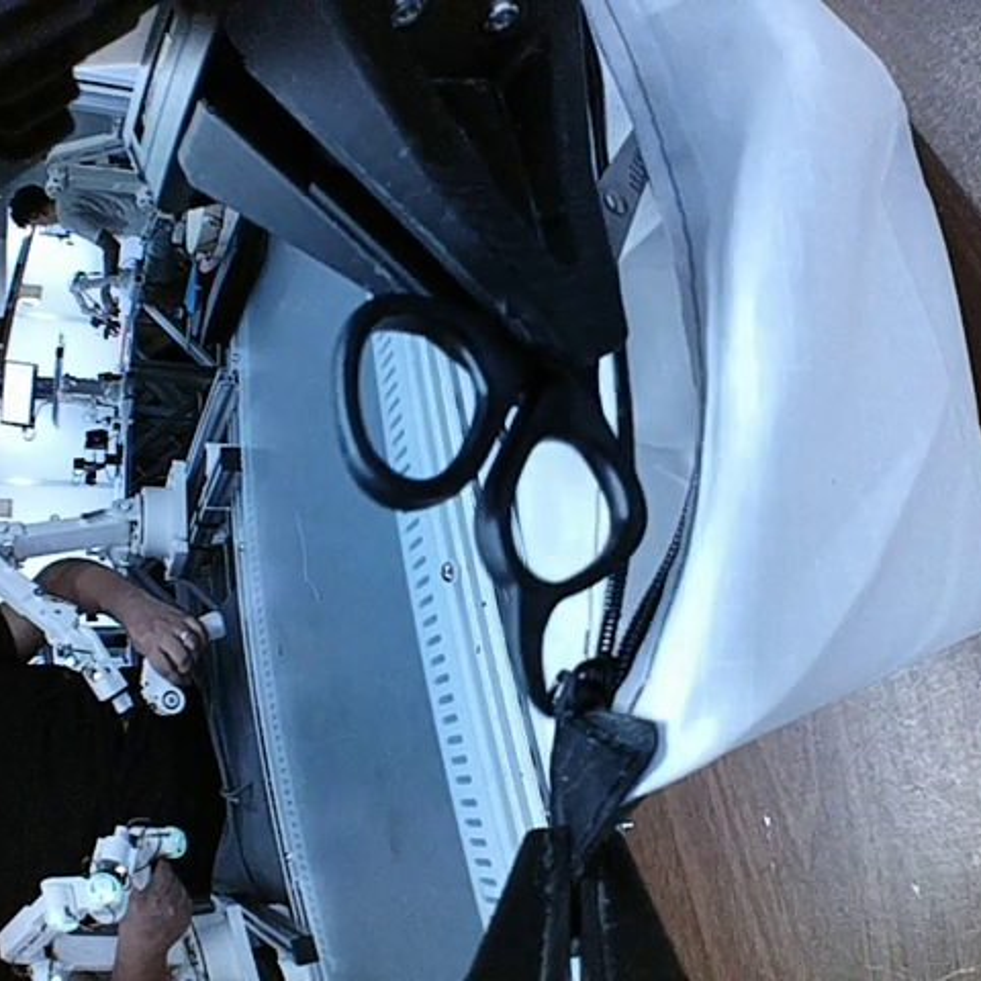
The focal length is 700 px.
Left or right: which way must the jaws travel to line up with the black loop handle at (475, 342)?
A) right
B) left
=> B
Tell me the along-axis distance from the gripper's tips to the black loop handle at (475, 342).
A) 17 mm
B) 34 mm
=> B
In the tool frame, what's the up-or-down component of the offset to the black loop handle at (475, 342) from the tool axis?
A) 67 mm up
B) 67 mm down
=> A
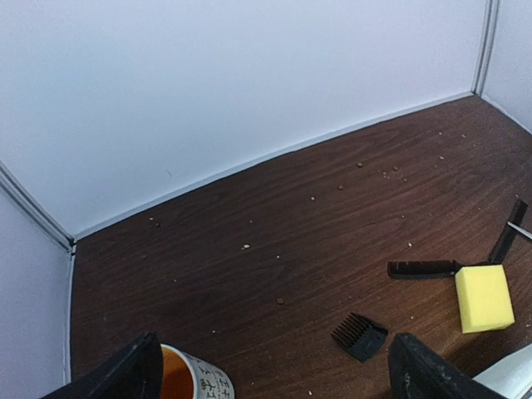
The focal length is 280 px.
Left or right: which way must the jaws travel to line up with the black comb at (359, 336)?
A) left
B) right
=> B
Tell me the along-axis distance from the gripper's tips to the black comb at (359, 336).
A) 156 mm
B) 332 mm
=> A
